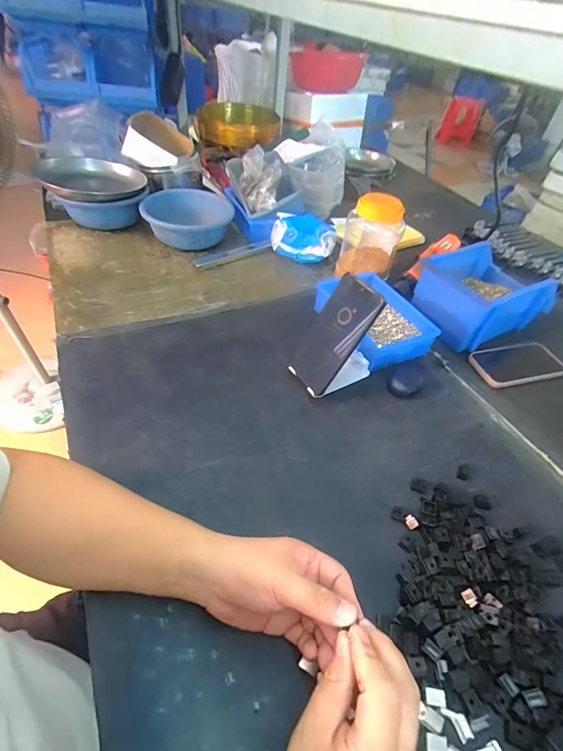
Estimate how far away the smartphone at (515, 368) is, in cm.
63.9
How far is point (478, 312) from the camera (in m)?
0.652
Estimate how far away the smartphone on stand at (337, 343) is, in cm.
53.6
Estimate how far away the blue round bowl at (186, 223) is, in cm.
85.7
